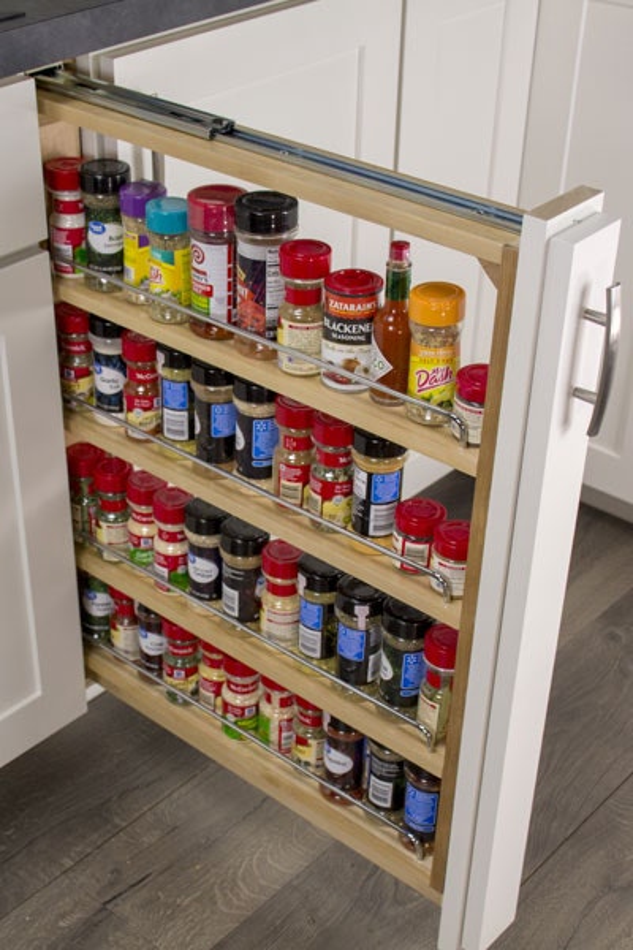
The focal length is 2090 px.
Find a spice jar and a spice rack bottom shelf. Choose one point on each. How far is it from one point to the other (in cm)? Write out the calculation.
Spice jar: at (212, 258), depth ≈ 173.8 cm
Spice rack bottom shelf: at (263, 773), depth ≈ 194.4 cm
Offset across the image ≈ 45.9 cm
Depth offset = 194.4 - 173.8 = 20.6 cm
Distance = sqrt(offset across the image^2 + depth offset^2) = sqrt(45.9^2 + 20.6^2) = 50.3 cm
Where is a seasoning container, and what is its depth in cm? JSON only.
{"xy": [261, 265], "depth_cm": 171.2}
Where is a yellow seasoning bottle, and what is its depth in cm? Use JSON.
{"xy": [434, 349], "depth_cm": 163.7}
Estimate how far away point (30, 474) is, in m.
1.874
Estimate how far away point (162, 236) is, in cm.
177.4
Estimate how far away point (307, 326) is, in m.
1.705
